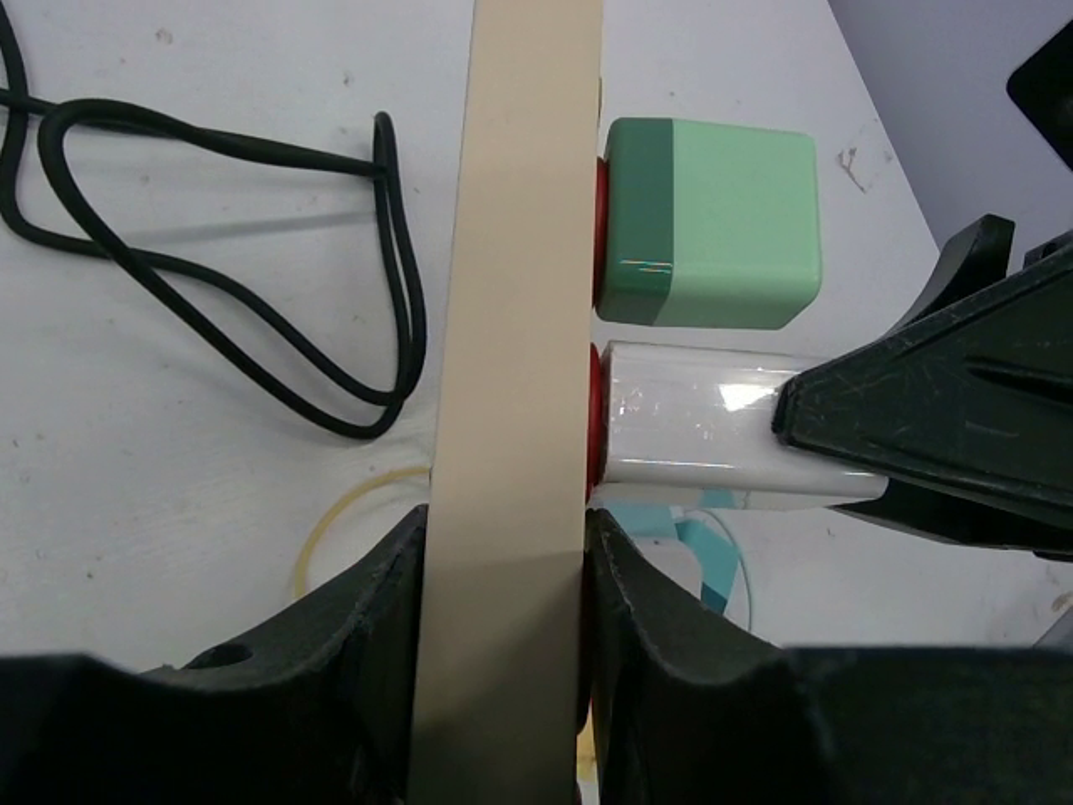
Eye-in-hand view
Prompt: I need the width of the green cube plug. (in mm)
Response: 43

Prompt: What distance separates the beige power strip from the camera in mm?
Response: 109

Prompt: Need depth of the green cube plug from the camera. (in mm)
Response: 132

